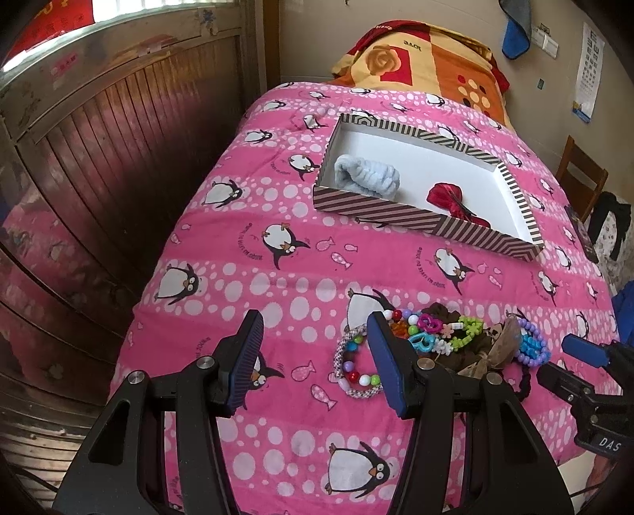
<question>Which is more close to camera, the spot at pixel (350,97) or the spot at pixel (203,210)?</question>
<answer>the spot at pixel (203,210)</answer>
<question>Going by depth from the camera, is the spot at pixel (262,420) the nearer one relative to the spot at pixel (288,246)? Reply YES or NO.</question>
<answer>YES</answer>
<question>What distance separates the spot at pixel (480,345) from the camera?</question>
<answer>0.170m</answer>
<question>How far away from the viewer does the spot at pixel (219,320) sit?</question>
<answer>0.202m</answer>
